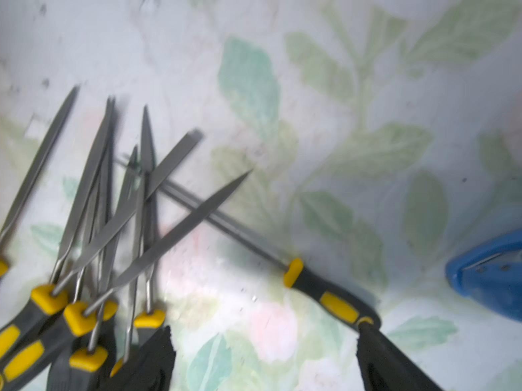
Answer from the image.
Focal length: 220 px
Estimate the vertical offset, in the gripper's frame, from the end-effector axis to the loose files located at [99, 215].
Just 2.2 centimeters up.

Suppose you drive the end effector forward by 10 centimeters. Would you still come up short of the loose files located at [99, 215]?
nope

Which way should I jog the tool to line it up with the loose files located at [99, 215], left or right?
My answer: left.

